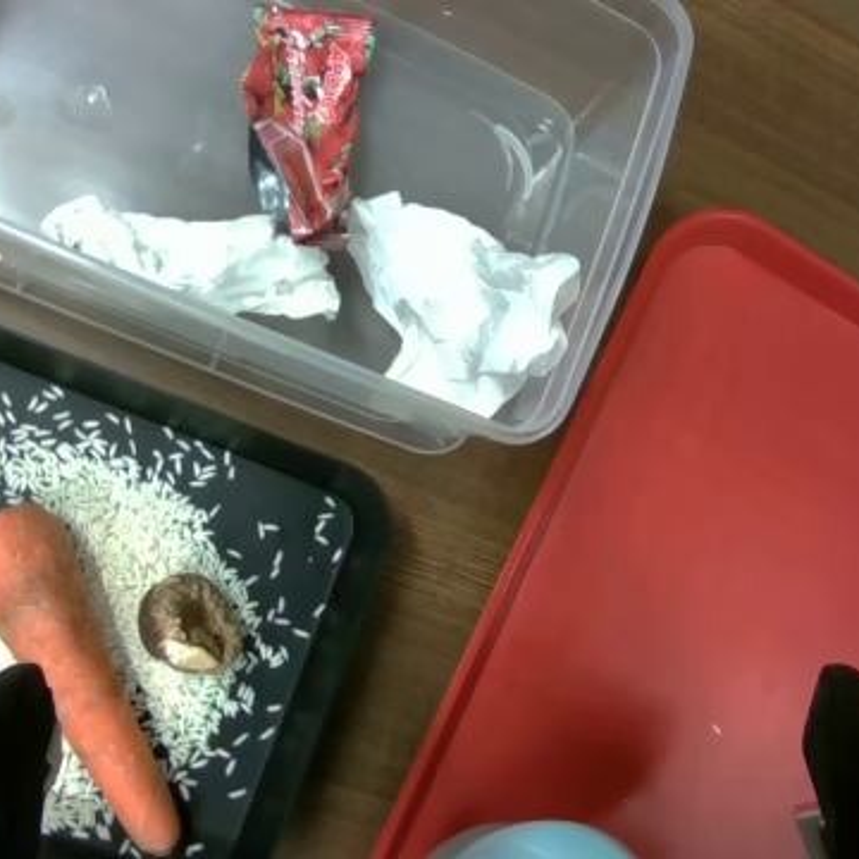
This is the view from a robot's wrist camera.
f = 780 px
**Question:** How far ahead of the fingertips, in the direction they point, is the carrot? Use centimetres. Number only.
**Answer:** 15.5

**Question:** You're trying to reach the carrot. Move left or right?
**Answer:** left

